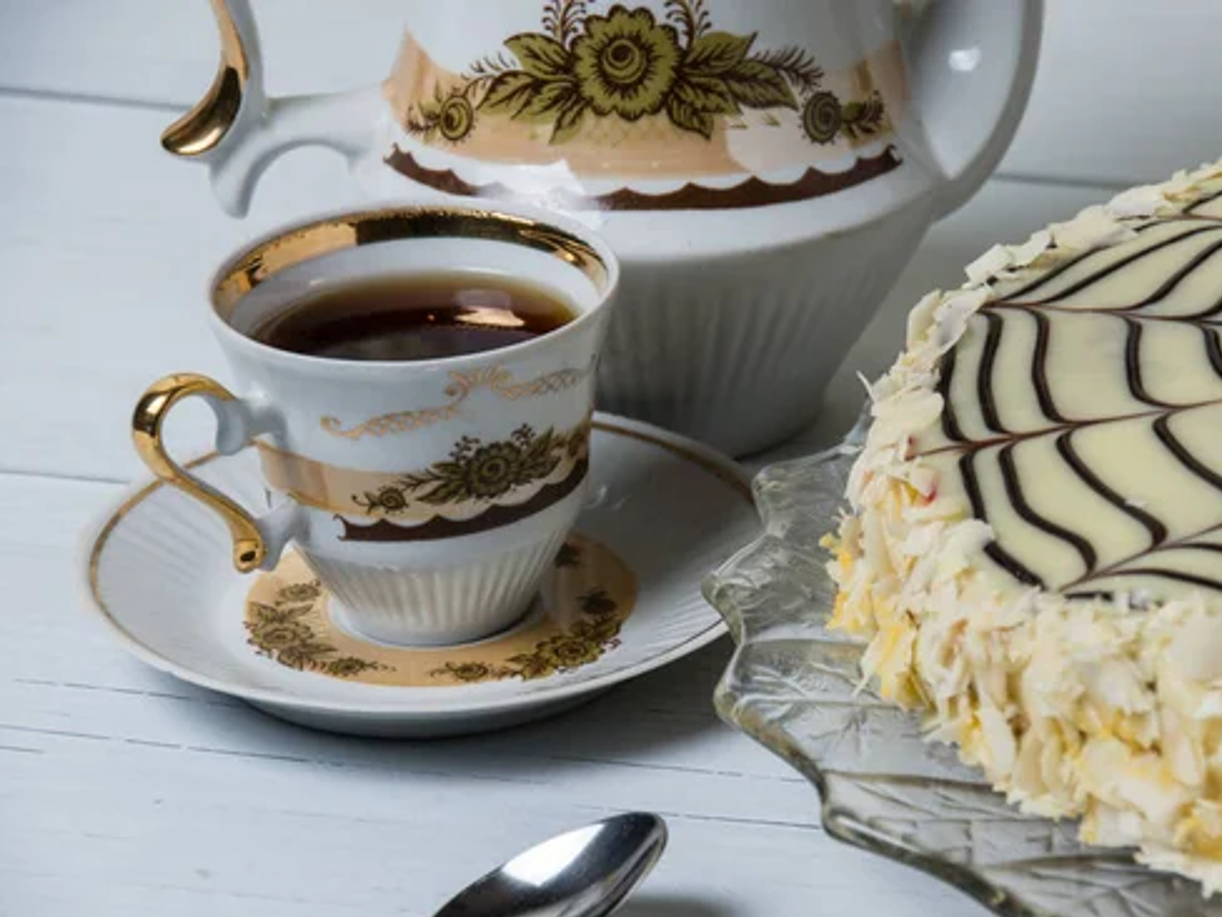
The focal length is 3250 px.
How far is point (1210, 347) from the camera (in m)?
0.604
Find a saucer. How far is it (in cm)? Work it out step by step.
Pixel: (429, 685)
Endpoints: (108, 625), (754, 534)
Size in the image = √((754 − 108)² + (625 − 534)²) = 652 px
Actual size ≈ 12.7 cm
Distance = focal length × actual size / size in the image = 3250 × 12.7 / 652 = 63.3 cm
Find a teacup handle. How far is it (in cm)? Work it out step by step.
Pixel: (226, 442)
Endpoints: (159, 379), (276, 559)
Size in the image = √((276 − 159)² + (559 − 379)²) = 215 px
Actual size ≈ 4.0 cm
Distance = focal length × actual size / size in the image = 3250 × 4.0 / 215 = 60.5 cm
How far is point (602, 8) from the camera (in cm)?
65.0
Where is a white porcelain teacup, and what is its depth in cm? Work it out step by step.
Pixel: (404, 432)
Endpoints: (364, 632), (449, 206)
Size in the image = √((449 − 364)² + (632 − 206)²) = 434 px
Actual size ≈ 8.1 cm
Distance = focal length × actual size / size in the image = 3250 × 8.1 / 434 = 60.7 cm
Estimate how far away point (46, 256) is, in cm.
82.1
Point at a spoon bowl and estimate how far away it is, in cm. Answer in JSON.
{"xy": [532, 905], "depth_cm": 55.7}
